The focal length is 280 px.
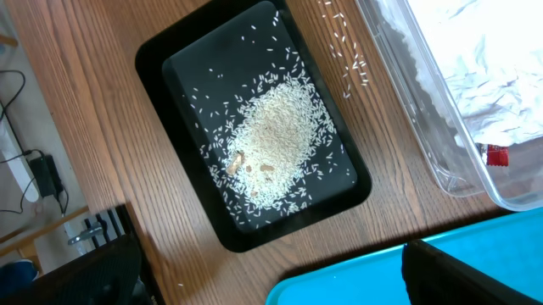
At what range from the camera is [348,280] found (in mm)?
339

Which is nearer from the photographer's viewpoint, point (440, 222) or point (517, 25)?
point (517, 25)

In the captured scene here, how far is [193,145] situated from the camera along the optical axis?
35.7 centimetres

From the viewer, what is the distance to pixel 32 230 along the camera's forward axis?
142.6 centimetres

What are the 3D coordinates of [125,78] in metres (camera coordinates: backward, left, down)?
(-0.368, 0.197, -0.102)

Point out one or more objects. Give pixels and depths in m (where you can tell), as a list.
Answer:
- black tray (161, 51): 0.345 m
- crumpled napkin (484, 85): 0.258 m
- teal tray (356, 271): 0.336 m
- red wrapper (496, 154): 0.253 m
- clear tub (424, 144)

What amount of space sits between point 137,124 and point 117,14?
148 millimetres

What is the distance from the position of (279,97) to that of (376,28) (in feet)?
0.436

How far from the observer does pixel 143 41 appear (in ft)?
1.178

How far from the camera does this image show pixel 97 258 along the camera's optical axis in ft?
0.241

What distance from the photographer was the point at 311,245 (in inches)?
13.56

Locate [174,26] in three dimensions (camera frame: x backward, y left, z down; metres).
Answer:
(-0.333, 0.120, -0.155)

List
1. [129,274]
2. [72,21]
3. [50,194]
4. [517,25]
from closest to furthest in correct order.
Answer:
[129,274] < [517,25] < [72,21] < [50,194]

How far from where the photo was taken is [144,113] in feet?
1.205

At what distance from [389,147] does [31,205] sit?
5.912 feet

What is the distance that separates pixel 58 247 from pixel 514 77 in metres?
1.784

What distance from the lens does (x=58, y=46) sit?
1.251 feet
